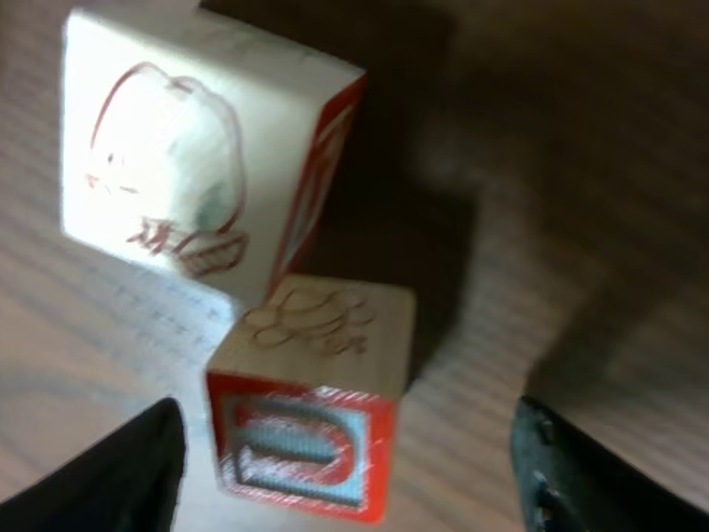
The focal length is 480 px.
Operator: Let me know the depth of point (501, 396).
Options: 98 millimeters | 192 millimeters
Robot: 98 millimeters
Operator: What distance separates point (634, 382) from point (470, 254)?
Options: 40 millimeters | 28 millimeters | 80 millimeters | 57 millimeters
Robot: 40 millimeters
Operator: which is deeper point (201, 392) or point (392, 152)
Options: point (392, 152) | point (201, 392)
Robot: point (201, 392)
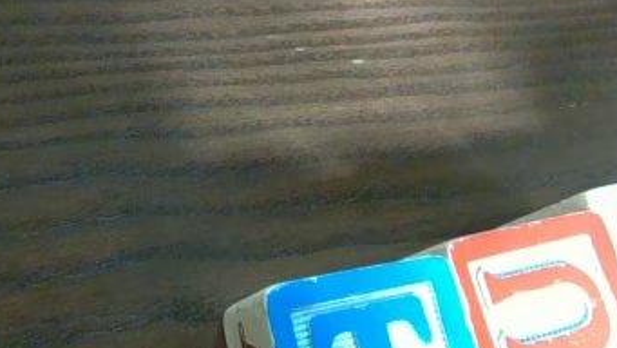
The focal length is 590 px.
Operator: Let me know the depth of point (469, 78).
Options: 80 millimeters | 142 millimeters | 26 millimeters | 45 millimeters
Robot: 142 millimeters
Operator: What distance separates point (469, 78) from point (317, 289)?
Options: 78 millimeters | 16 millimeters | 171 millimeters | 36 millimeters
Robot: 78 millimeters
Operator: which is deeper point (464, 67) or point (76, 160)
Options: point (464, 67) | point (76, 160)
Robot: point (464, 67)
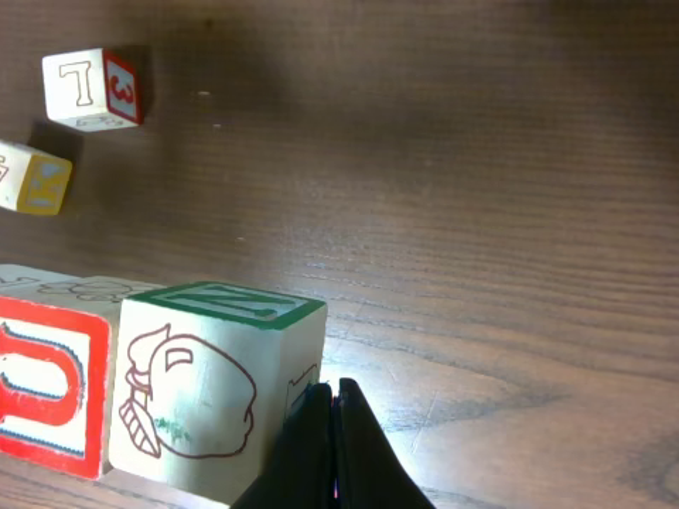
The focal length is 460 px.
Operator: Let me know the depth of point (460, 280).
Options: 417 millimeters | 113 millimeters | 802 millimeters | 217 millimeters
Robot: 217 millimeters
Operator: What distance separates point (491, 47) from point (333, 171)?
Options: 183 millimeters | 91 millimeters
Robot: 91 millimeters
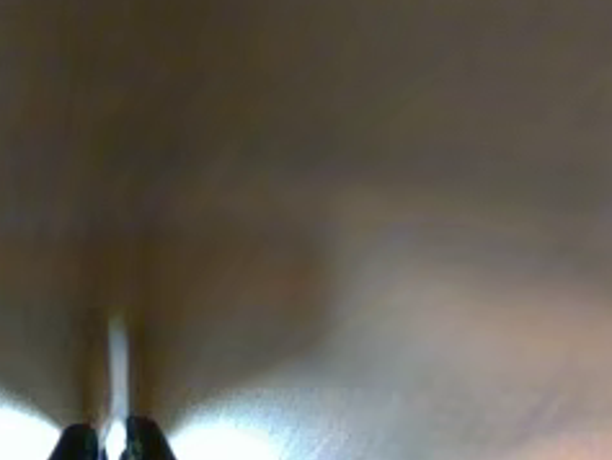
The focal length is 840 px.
Operator: Let me know the depth of point (187, 125).
Options: 86 millimeters | 415 millimeters | 189 millimeters | 39 millimeters
Robot: 86 millimeters
Operator: What distance separates point (166, 267) from point (236, 246) (mm)?
Robot: 8 millimeters
